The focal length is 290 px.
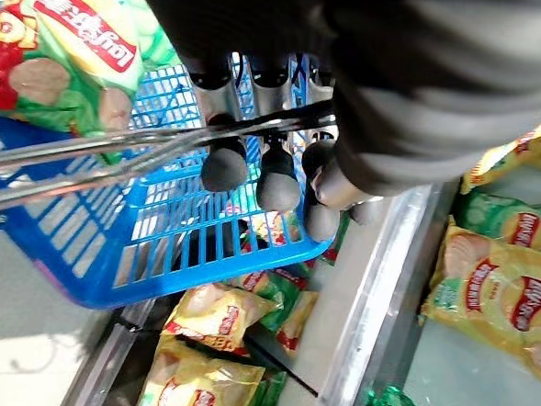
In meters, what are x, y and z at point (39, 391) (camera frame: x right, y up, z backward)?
(-0.538, -0.441, -0.661)

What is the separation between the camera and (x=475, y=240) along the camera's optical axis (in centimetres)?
48.1

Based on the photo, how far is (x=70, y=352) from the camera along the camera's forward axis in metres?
0.69

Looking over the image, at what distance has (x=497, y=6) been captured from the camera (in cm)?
4.1

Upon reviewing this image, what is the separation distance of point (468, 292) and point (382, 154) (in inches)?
20.25

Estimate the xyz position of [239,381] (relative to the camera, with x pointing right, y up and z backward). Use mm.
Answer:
(-64, -366, -579)

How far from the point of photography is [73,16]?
20.8 centimetres

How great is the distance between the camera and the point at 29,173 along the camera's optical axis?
8.53 inches

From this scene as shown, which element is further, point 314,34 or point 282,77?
point 282,77

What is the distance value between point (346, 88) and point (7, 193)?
0.13 m

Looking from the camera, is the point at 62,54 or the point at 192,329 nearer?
the point at 62,54

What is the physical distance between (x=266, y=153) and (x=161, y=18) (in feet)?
0.21

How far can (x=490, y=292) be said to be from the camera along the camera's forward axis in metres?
0.45

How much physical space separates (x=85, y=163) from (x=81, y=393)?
2.203 feet

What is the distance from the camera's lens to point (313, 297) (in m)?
0.59

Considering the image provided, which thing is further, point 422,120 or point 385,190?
point 385,190

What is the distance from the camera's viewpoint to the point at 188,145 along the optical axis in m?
0.11
